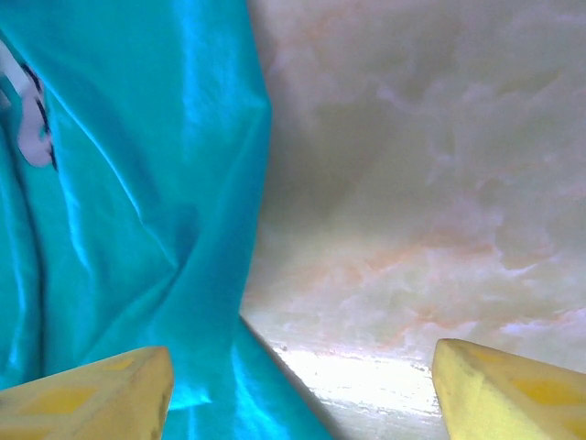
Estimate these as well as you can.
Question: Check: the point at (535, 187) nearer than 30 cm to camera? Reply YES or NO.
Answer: YES

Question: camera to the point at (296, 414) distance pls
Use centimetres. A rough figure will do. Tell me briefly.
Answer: In this image, the depth of the point at (296, 414) is roughly 16 cm.

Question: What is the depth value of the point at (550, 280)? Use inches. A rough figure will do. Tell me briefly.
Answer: The z-distance from the camera to the point at (550, 280) is 6 in.

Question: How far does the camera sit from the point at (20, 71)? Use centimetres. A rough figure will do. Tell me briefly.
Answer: The distance between the lens and the point at (20, 71) is 18 cm.

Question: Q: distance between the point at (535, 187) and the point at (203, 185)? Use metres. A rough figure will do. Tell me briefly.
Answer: From the point at (535, 187) to the point at (203, 185) it is 0.14 m.

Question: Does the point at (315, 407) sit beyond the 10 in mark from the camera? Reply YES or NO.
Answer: NO

